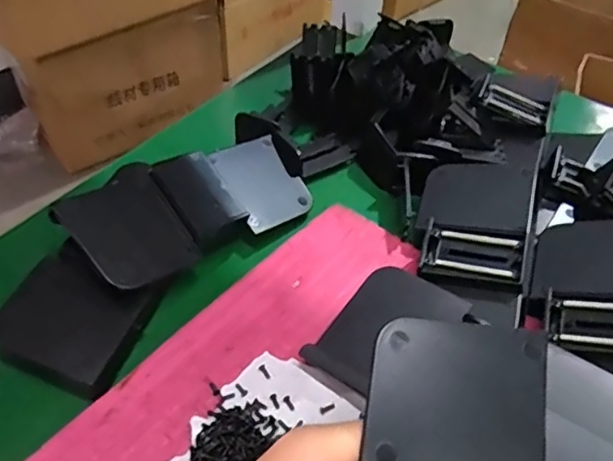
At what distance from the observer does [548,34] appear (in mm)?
1394

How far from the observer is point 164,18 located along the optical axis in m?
1.393

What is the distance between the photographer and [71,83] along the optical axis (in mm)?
1435

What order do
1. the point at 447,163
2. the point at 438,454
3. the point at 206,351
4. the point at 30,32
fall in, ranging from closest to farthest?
1. the point at 438,454
2. the point at 206,351
3. the point at 447,163
4. the point at 30,32

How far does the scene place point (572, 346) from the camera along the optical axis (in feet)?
1.040

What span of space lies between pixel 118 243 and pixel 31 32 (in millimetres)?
1047

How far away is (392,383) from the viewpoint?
0.759ft

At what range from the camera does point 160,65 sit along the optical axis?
1539mm

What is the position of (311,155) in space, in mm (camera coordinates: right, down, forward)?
(4, -58, 456)

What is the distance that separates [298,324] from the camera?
358mm

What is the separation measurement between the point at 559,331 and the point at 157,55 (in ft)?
4.506

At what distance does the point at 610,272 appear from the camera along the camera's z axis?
0.341 metres

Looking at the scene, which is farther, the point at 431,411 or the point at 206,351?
the point at 206,351

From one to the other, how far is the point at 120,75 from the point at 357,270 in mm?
1273

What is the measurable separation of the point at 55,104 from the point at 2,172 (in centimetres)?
27.0

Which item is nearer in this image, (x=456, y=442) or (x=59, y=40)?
(x=456, y=442)

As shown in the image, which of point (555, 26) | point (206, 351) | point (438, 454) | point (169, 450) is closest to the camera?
point (438, 454)

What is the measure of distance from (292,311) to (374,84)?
8.25 inches

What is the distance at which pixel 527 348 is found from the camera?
24.2 centimetres

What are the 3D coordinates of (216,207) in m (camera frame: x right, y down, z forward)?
(-0.058, -0.015, 0.382)

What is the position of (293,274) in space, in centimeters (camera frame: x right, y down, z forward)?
(-0.8, 2.8, 38.0)

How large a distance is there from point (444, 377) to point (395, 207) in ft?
0.699

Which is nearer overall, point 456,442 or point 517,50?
point 456,442
